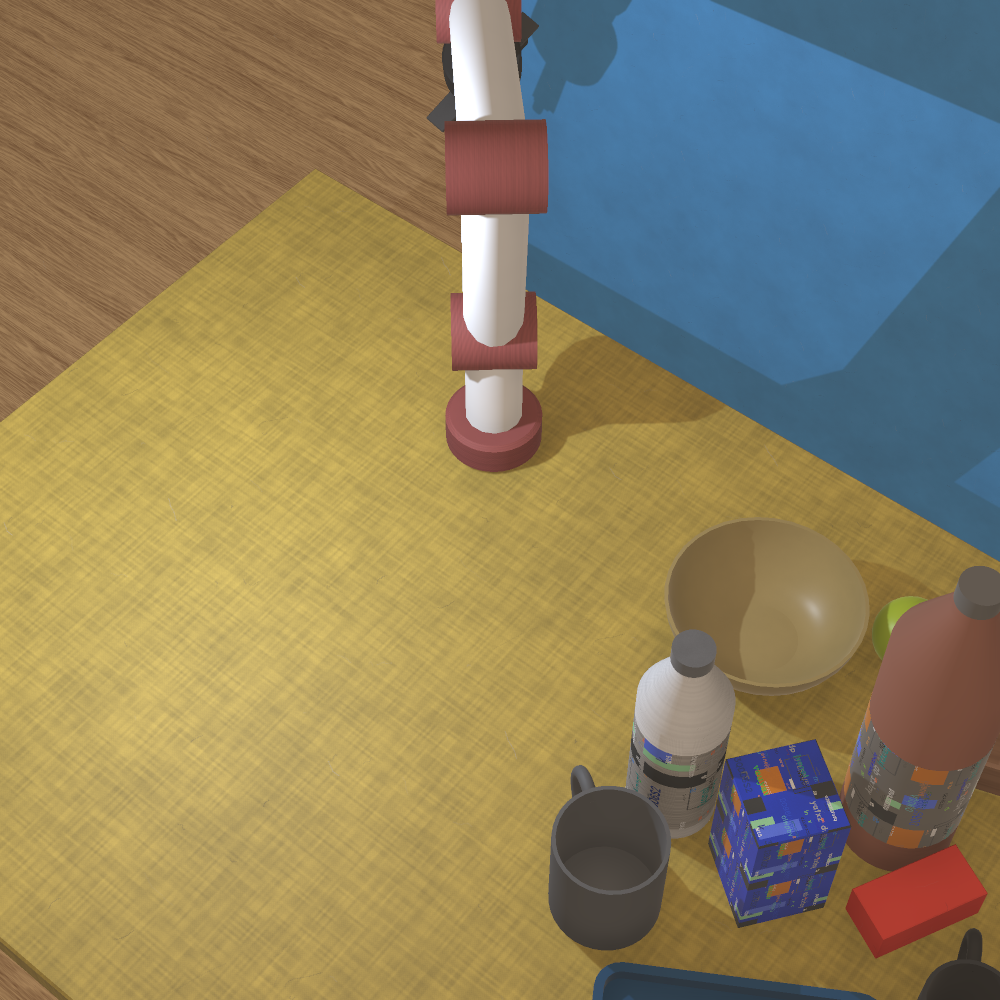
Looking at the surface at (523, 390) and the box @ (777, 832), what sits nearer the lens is the box @ (777, 832).
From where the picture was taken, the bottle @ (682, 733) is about 1.24 meters away.
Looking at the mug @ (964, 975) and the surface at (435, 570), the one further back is the surface at (435, 570).
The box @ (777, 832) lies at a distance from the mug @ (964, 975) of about 0.16 meters.
